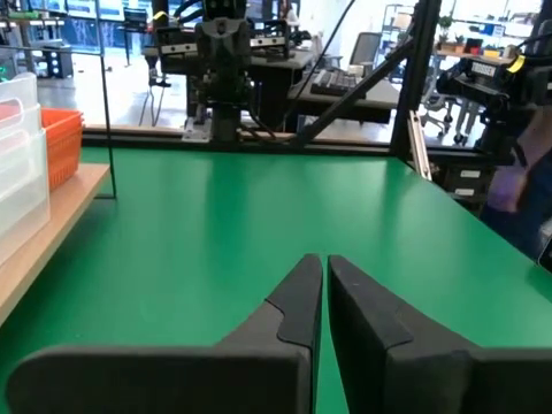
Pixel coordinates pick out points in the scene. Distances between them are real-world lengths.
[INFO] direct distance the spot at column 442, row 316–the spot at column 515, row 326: 66 millimetres
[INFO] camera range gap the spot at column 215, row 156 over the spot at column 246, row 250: 277 millimetres
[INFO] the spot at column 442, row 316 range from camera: 334 millimetres
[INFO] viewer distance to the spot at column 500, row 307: 350 millimetres
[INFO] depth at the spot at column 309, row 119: 1053 millimetres
